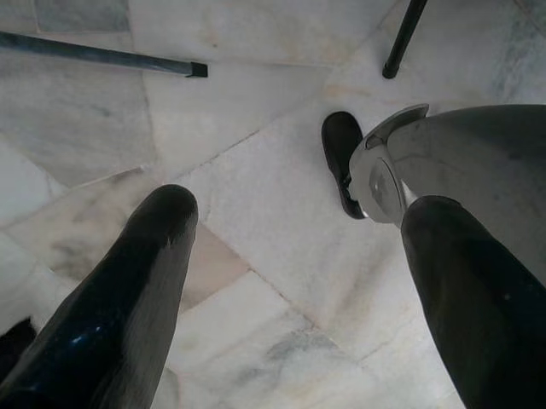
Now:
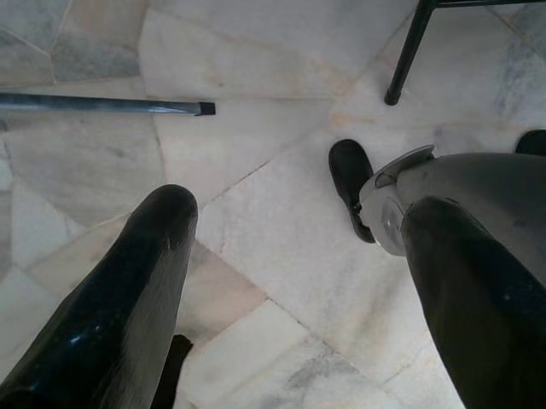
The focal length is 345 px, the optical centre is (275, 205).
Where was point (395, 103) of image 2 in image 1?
[393, 77]
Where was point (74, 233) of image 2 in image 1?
[56, 193]
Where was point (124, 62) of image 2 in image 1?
[113, 15]
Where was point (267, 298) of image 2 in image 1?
[250, 269]
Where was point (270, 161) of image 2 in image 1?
[261, 130]
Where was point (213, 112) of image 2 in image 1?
[205, 75]
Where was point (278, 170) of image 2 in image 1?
[269, 140]
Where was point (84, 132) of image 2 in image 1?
[68, 87]
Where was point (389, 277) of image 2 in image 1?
[374, 255]
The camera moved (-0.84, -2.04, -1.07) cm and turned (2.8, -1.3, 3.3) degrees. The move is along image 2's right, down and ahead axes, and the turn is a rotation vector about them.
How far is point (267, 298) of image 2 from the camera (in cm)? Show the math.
Same point in image 1: (250, 269)
Lens distortion: small
With the camera's turn undone = (250, 269) rotated by (-2.8, 1.3, -3.3) degrees = (262, 288)
Shift in y = 288 − 298 = -10 px
Pixels from centre = 288 − 205 = 83 px
Depth = (focal length × move down − pixels from centre × move ahead) / shift = (345 × (-2.04) − 83 × (-1.07)) / (-10) = (-703.8 − (-88.81)) / (-10) = -614.99 / (-10) = 61.5 cm
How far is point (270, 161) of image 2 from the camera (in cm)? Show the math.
Same point in image 1: (261, 130)
Lens distortion: small
With the camera's turn undone = (261, 130) rotated by (-2.8, 1.3, -3.3) degrees = (265, 148)
Shift in y = 148 − 161 = -13 px
Pixels from centre = 148 − 205 = -57 px
Depth = (focal length × move down − pixels from centre × move ahead) / shift = (345 × (-2.04) − (-57) × (-1.07)) / (-13) = (-703.8 − 60.99) / (-13) = -764.79 / (-13) = 58.8 cm
